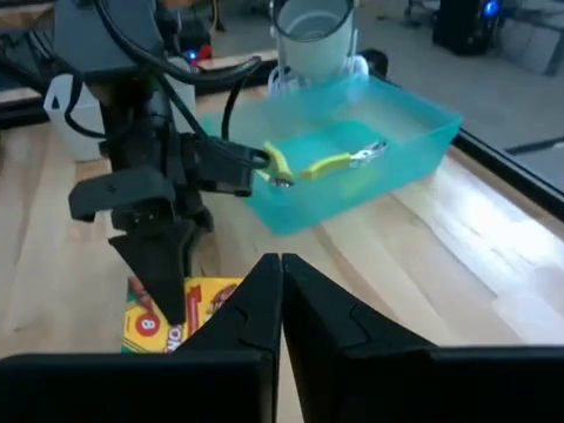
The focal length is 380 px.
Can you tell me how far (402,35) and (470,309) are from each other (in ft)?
12.714

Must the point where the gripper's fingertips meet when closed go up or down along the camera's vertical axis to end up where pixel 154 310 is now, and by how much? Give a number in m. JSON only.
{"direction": "down", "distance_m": 0.058}

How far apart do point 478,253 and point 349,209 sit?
128mm

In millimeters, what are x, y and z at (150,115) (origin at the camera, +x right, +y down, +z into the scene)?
(-95, -69, 271)

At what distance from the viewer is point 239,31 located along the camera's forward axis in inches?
139.32

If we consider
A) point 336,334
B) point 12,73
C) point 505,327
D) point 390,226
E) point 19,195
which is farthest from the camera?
point 12,73

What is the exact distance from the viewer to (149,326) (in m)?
0.281

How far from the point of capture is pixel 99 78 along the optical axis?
0.218 m

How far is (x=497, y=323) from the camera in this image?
0.316 metres

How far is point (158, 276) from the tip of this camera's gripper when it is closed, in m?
0.183

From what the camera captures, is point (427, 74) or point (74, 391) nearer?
point (74, 391)

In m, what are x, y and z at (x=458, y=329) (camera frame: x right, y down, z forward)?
(0.137, 0.092, 0.310)

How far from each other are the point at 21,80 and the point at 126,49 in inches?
18.80

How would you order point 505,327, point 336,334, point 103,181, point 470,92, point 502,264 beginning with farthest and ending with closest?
point 470,92
point 502,264
point 505,327
point 103,181
point 336,334

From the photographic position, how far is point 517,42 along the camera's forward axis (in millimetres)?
3103

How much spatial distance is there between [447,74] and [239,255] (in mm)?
3017

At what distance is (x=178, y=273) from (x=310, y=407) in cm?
20.1

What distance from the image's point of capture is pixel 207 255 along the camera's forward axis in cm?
37.0

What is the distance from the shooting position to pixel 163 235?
26.3cm

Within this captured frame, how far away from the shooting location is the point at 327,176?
1.240 feet

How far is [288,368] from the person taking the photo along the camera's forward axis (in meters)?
0.283

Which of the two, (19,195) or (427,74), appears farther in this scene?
(427,74)

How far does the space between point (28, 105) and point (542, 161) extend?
222.0 cm

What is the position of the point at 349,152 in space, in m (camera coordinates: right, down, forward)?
(0.088, -0.078, 0.515)

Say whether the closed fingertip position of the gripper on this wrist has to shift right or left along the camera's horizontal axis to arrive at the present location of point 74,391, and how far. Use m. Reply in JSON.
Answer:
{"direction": "left", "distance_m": 0.021}

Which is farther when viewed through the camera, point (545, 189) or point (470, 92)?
point (470, 92)

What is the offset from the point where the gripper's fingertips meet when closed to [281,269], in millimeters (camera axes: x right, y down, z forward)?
(-2, -4, -14)
